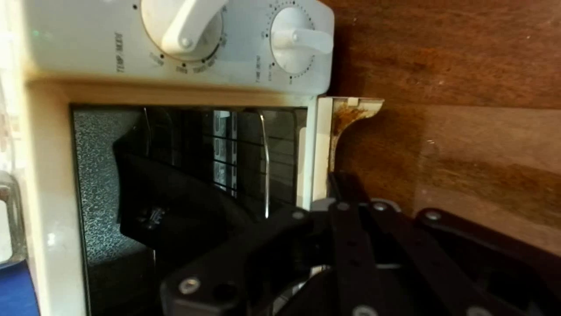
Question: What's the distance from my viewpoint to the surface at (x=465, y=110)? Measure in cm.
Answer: 19.6 cm.

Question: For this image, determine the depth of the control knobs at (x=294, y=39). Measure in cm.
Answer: I'd estimate 18.2 cm.

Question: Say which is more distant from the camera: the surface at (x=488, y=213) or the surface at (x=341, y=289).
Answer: The surface at (x=488, y=213) is the farther one.

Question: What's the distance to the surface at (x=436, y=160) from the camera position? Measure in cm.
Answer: Roughly 21.1 cm.

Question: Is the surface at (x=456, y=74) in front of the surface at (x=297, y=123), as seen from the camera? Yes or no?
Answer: Yes.

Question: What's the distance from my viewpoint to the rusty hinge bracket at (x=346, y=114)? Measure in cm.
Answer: 22.7 cm from the camera.

